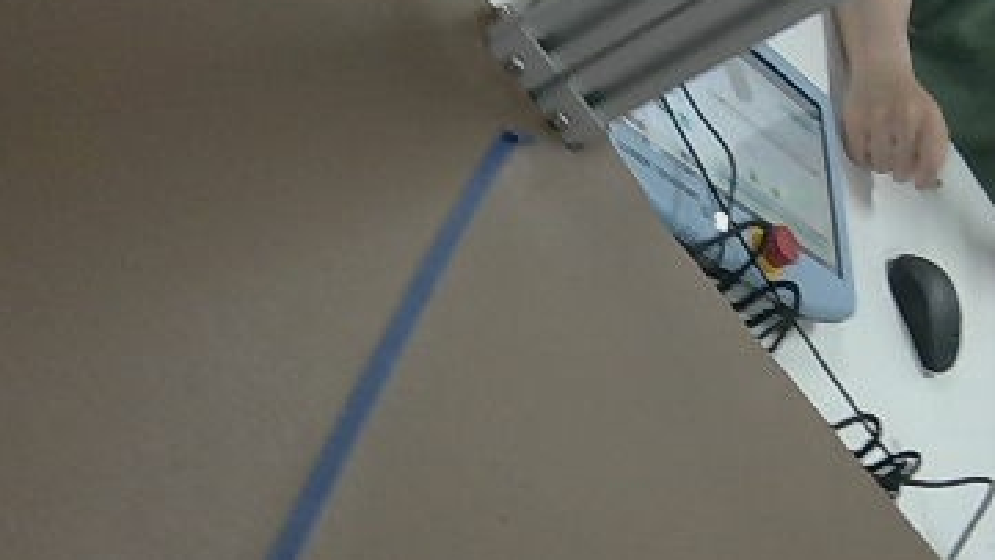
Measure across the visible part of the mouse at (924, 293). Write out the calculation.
Real size ≈ 10.1 cm
Opposite edges: (907, 254), (953, 361)
Size in the image = √((953 − 907)² + (361 − 254)²) = 116 px
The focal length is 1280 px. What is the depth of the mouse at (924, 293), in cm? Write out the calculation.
Distance from the camera = focal length × real size ÷ size in the image = 1280 × 10.1 ÷ 116 = 111.4 cm
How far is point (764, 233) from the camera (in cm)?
86.9
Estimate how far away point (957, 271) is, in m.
1.261
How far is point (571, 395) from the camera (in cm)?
54.4
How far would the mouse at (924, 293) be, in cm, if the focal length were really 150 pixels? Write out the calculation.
Distance from the camera = focal length × real size ÷ size in the image = 150 × 10.1 ÷ 116 = 13.1 cm
